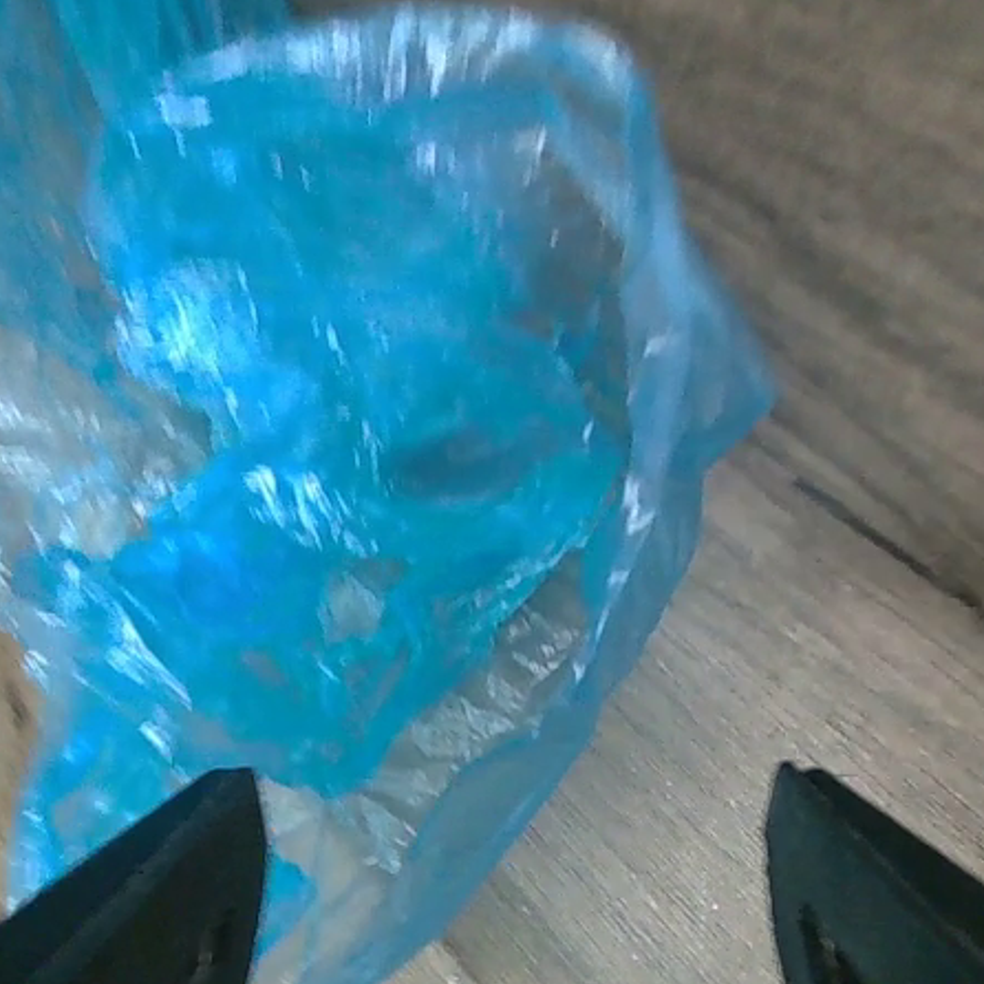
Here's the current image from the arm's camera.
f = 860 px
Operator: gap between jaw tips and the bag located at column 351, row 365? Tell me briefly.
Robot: Close to 57 millimetres.
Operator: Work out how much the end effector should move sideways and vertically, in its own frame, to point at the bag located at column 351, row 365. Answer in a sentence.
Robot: You'd move 20 millimetres left and 43 millimetres up.
